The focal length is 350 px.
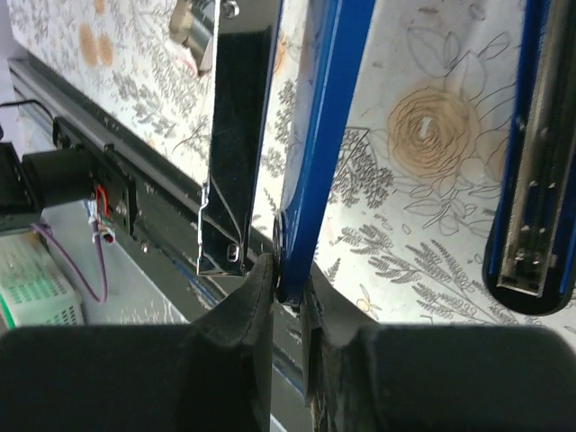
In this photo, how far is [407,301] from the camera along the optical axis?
0.18m

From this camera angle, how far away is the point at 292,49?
0.618ft

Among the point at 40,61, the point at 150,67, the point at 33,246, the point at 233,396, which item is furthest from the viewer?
the point at 33,246

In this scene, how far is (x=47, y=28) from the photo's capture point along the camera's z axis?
410 millimetres

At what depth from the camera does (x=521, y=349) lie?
1.28 inches

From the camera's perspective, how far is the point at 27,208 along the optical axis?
354 mm

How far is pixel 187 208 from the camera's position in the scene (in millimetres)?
316

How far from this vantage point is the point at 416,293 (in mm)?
180

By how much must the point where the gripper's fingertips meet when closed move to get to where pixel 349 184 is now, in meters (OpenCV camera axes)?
(0.032, -0.037, 0.039)

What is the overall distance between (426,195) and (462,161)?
2.2 centimetres

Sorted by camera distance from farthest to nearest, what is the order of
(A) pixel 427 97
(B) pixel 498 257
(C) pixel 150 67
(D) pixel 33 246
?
(D) pixel 33 246, (C) pixel 150 67, (A) pixel 427 97, (B) pixel 498 257

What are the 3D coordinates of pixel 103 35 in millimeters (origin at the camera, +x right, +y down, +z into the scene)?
(-175, -172, 325)

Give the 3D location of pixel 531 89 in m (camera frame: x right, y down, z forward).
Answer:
(0.071, -0.039, 0.104)

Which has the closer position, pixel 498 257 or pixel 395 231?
pixel 498 257

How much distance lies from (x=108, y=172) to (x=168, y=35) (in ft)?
0.61

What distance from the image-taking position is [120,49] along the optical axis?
31.0 centimetres

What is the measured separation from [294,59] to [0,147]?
0.34 m

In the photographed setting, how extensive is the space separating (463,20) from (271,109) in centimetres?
11.0

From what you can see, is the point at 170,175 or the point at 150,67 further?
the point at 170,175

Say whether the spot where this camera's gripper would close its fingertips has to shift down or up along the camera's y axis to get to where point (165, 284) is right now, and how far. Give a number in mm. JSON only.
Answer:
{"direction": "down", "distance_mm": 51}

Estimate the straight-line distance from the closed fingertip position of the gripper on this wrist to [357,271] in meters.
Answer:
0.07

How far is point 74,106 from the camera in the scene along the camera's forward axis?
16.83 inches

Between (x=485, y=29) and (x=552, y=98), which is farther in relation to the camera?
(x=485, y=29)

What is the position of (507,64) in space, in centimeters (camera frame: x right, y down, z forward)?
(7.9, -5.7, 12.7)

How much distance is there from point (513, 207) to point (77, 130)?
1.560 feet

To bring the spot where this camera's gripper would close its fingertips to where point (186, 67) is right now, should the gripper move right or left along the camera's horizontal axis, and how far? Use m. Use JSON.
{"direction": "left", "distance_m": 0.075}

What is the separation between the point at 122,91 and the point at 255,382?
0.34m
